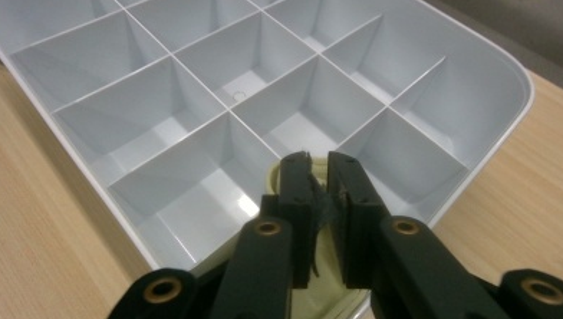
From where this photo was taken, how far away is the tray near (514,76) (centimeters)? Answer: 19.7 cm
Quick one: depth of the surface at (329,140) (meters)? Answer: 0.248 m
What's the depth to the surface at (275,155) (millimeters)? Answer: 174 mm
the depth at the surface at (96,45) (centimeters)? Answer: 23.1 cm
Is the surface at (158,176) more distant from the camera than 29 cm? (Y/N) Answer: N
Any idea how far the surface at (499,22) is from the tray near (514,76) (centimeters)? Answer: 173.6 cm
